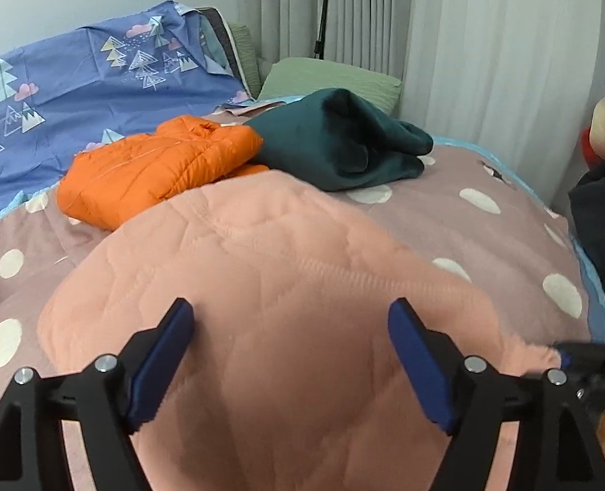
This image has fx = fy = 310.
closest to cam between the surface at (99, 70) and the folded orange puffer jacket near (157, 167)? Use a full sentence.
Depth-wise, of the surface at (99, 70) and the folded orange puffer jacket near (157, 167), the nearer is the folded orange puffer jacket near (157, 167).
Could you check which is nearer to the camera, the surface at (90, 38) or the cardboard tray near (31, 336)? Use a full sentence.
I can't see the cardboard tray here.
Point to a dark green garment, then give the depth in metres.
(339, 136), 0.39 m
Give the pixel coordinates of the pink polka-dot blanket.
(466, 212)
